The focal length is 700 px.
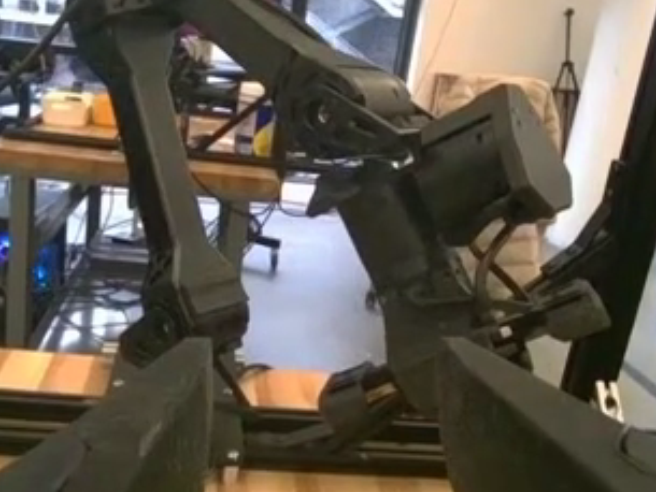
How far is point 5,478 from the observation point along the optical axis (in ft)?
0.20

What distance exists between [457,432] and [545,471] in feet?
0.08

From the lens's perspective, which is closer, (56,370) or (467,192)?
(467,192)

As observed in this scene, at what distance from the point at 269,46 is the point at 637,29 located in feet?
13.83

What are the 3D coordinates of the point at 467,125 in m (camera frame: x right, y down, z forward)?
(0.077, -0.068, 0.399)

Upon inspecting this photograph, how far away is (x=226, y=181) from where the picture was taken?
1.79 metres

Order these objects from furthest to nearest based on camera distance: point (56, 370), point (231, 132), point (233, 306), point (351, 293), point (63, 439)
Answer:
1. point (351, 293)
2. point (231, 132)
3. point (56, 370)
4. point (233, 306)
5. point (63, 439)

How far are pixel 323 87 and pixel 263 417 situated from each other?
0.34 m

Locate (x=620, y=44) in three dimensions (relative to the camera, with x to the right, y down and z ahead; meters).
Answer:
(1.706, -1.190, 4.233)

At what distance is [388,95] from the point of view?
432 mm

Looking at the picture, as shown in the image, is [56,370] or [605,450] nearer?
[605,450]

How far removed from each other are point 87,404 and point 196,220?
210mm

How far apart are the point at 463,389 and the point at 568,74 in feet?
15.72

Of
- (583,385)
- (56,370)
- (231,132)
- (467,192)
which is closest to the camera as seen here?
(467,192)

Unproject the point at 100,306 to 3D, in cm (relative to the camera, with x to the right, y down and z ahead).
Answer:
(-82.3, 21.6, 244.2)

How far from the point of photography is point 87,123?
6.773ft

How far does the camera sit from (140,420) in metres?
0.07

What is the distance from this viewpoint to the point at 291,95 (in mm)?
442

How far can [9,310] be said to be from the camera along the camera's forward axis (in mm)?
1859

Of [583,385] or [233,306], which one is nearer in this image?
[233,306]

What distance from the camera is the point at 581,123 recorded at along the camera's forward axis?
4456 millimetres

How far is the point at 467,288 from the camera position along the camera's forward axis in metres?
0.42

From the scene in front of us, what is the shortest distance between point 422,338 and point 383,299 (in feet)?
0.11
